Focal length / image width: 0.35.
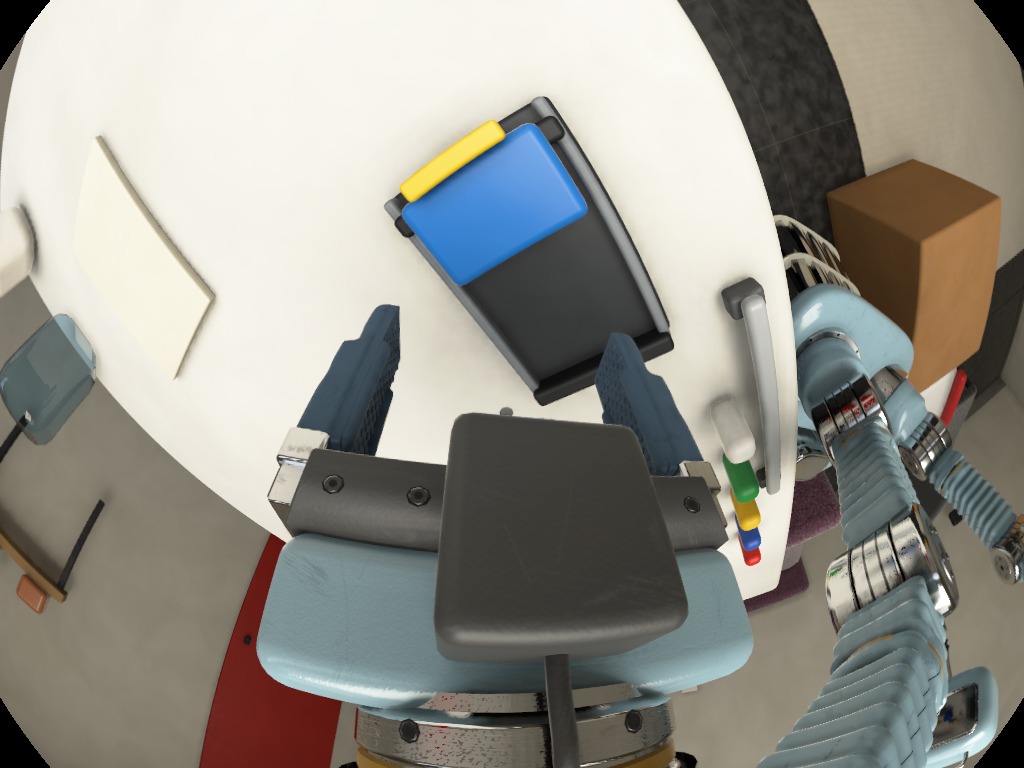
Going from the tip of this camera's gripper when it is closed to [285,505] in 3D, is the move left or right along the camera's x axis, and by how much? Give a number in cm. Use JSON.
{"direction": "left", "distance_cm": 4.8}

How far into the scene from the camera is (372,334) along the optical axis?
123 millimetres

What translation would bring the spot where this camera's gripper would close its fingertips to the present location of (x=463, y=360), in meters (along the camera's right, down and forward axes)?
(-0.035, -0.001, 0.129)

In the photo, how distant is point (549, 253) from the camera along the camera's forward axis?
0.217 metres

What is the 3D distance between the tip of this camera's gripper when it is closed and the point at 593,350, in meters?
0.123

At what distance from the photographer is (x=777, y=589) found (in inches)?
60.23

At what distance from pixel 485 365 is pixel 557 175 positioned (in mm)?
162

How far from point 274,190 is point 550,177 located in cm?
19.8

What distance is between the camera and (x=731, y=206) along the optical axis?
18.8 cm

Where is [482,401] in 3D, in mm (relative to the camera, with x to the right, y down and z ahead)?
(-26, 15, 314)

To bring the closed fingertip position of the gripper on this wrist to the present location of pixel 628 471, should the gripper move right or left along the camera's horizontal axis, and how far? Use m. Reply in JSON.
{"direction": "right", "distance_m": 0.021}

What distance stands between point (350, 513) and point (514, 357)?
206mm

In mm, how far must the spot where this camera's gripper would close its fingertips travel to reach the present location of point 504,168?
92

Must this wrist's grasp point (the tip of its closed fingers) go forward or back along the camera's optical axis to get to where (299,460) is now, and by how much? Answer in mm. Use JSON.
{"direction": "back", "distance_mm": 81}

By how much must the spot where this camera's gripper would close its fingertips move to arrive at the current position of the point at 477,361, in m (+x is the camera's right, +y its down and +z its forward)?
(-0.024, 0.000, 0.129)

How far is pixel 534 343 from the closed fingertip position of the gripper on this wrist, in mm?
107

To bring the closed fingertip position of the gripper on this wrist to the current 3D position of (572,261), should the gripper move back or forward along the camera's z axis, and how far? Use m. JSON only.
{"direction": "forward", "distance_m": 0.062}

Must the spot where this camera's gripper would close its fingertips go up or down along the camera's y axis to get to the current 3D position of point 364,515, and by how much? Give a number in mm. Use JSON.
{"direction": "down", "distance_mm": 42}

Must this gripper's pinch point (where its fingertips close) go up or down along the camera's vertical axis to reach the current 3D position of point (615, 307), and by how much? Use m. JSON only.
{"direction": "up", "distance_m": 0.035}

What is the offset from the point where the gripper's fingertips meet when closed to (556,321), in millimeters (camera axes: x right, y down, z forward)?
(35, -26, 92)
